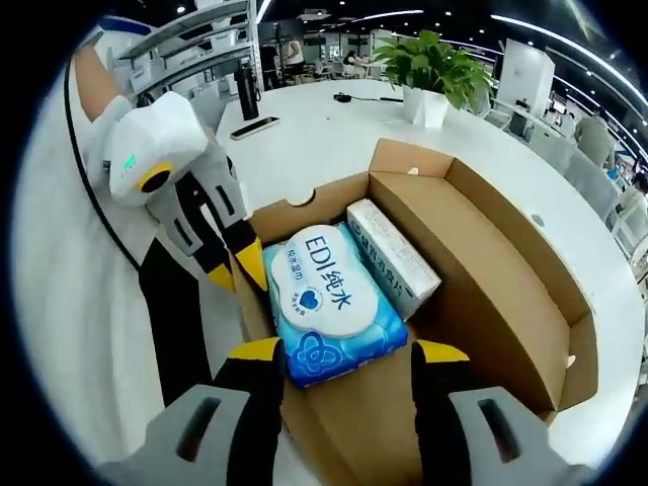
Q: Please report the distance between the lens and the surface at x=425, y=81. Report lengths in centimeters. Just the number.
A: 42.4
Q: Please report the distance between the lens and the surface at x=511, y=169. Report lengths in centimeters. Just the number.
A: 43.0
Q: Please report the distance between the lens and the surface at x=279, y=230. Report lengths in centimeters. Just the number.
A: 20.7
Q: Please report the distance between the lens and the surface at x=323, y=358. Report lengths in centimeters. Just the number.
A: 14.1
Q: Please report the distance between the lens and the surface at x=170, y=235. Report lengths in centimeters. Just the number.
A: 13.8
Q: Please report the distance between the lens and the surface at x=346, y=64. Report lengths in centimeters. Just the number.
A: 377.5
